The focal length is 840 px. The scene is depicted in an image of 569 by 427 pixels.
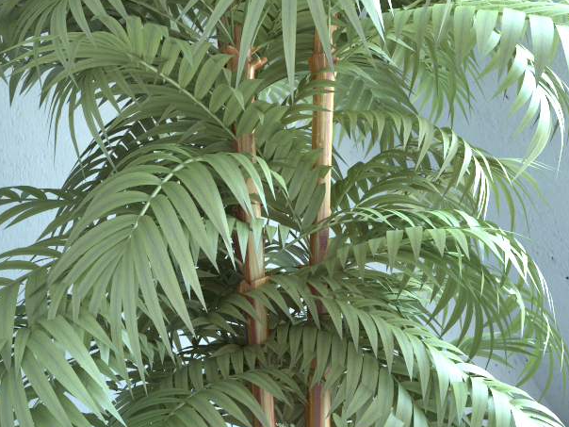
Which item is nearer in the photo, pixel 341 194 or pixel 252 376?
pixel 252 376

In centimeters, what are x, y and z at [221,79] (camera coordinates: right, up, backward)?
(-7, 14, -87)

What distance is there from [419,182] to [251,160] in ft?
0.88

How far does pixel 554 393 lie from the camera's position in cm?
268

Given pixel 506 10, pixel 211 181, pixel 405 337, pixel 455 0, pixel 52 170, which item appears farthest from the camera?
pixel 52 170

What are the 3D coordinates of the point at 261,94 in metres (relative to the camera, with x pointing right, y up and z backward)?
(-0.04, 0.20, -1.43)

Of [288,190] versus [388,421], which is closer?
[388,421]

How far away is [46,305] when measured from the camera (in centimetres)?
72

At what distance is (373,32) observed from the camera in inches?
36.8

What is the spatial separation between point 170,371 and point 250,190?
0.24 metres

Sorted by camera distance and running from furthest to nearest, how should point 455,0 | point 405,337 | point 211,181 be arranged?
point 455,0
point 405,337
point 211,181

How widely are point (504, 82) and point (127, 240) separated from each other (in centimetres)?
37

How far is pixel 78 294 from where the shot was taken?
27.6 inches

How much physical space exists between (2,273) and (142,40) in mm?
1253

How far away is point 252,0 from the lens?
57cm

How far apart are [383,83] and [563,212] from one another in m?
1.03

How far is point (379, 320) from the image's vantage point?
2.79ft

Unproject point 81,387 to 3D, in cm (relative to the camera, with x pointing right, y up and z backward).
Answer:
(-15, -13, -64)

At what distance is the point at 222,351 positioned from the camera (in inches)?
36.1

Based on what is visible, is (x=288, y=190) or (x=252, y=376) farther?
(x=288, y=190)

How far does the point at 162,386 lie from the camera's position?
2.84ft

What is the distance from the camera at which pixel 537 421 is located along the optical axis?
0.77 m

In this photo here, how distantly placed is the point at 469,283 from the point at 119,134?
1.26 meters
